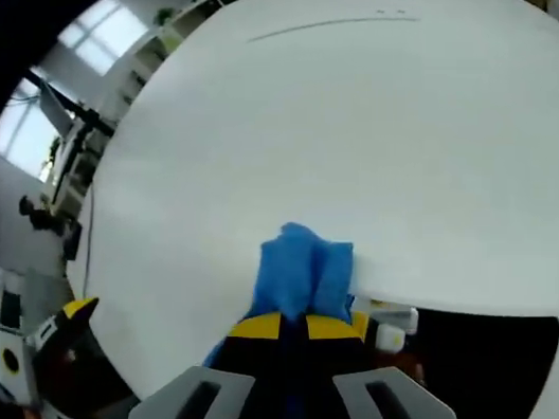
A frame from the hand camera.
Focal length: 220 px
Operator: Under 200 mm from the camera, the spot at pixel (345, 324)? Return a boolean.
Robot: true
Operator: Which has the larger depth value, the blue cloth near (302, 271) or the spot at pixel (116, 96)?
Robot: spot at pixel (116, 96)
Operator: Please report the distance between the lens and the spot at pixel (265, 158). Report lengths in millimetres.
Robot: 198
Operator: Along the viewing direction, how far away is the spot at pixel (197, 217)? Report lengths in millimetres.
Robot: 209
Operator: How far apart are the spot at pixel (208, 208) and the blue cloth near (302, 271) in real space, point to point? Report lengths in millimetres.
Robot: 128
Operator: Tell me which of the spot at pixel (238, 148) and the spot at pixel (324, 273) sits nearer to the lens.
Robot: spot at pixel (324, 273)
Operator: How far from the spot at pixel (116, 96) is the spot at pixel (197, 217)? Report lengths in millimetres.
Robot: 5191
